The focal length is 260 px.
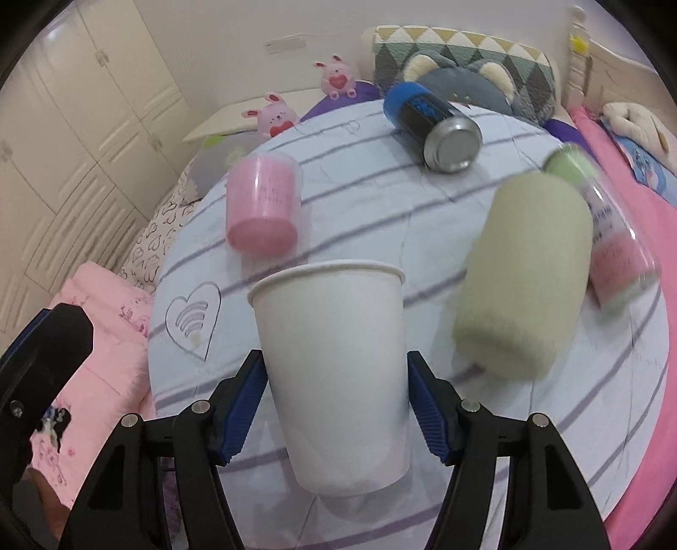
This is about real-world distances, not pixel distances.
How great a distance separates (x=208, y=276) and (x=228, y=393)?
5.99 inches

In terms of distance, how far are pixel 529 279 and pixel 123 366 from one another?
0.664 m

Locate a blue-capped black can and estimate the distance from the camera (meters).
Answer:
[432,119], 0.176 meters

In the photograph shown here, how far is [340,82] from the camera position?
0.625m

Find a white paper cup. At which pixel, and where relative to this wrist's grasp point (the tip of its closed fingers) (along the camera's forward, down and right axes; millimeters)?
[334,360], offset (-41, -12, -1)

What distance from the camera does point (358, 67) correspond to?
0.728 m

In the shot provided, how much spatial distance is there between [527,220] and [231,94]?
5.785 ft

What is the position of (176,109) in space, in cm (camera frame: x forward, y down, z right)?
(124.8, -125.9, -109.6)

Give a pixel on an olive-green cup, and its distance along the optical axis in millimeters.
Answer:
[525,271], 92 millimeters

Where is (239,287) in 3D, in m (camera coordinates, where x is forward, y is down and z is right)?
(0.195, -0.002, -0.074)

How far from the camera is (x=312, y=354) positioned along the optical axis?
89mm

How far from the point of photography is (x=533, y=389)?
11.5cm

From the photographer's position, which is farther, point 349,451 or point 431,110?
point 431,110

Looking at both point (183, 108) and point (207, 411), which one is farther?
point (183, 108)

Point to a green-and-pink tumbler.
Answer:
[605, 229]

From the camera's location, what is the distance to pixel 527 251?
9.4 cm

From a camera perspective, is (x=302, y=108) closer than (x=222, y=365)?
No

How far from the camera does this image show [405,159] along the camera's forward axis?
23.2 centimetres

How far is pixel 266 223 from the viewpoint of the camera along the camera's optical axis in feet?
0.552

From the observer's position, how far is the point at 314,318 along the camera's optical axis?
0.090 meters

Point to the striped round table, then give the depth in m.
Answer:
[381, 203], 0.208 m

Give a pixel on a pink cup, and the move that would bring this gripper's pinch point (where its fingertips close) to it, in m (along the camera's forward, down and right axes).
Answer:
(262, 203), offset (0.038, -0.095, -0.049)
